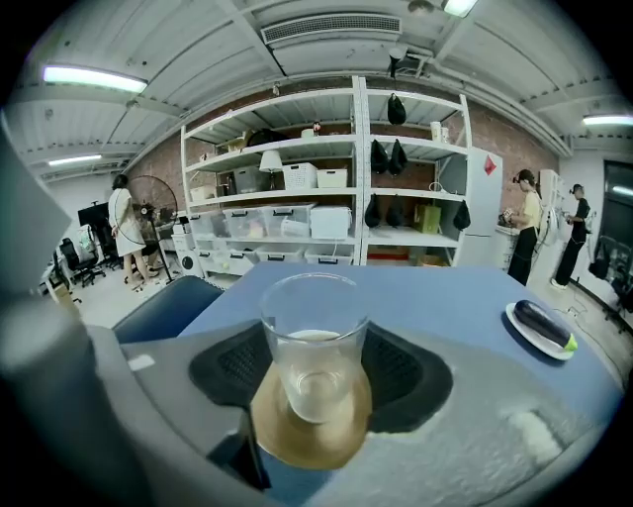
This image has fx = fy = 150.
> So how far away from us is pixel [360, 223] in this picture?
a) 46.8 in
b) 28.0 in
a) 46.8 in
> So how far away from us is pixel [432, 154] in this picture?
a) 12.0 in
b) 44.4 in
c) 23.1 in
b) 44.4 in
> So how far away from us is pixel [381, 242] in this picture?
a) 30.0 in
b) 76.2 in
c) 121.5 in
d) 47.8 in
d) 47.8 in
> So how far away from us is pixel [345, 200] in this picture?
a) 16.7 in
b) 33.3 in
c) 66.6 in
c) 66.6 in
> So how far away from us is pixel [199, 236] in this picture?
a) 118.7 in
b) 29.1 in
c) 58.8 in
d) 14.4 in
c) 58.8 in
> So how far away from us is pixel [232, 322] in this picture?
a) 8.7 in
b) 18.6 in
a) 8.7 in
